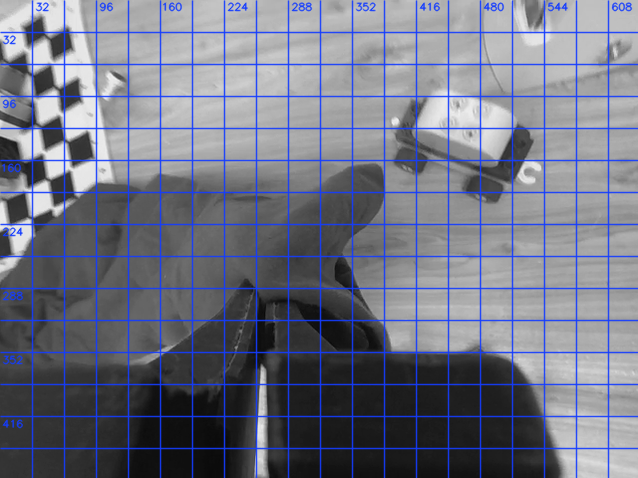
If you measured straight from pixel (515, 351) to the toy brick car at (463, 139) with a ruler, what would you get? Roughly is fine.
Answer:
18 cm
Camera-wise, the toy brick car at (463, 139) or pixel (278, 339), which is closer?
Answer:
pixel (278, 339)
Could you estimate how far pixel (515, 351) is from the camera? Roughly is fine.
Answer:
35 cm
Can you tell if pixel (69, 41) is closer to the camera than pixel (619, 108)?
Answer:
nope
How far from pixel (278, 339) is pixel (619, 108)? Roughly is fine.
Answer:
38 cm
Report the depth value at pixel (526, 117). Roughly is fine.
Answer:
37 cm
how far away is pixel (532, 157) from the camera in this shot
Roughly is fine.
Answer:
36 cm
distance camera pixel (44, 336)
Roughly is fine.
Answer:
41 cm
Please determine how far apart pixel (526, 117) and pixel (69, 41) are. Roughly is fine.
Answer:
52 cm
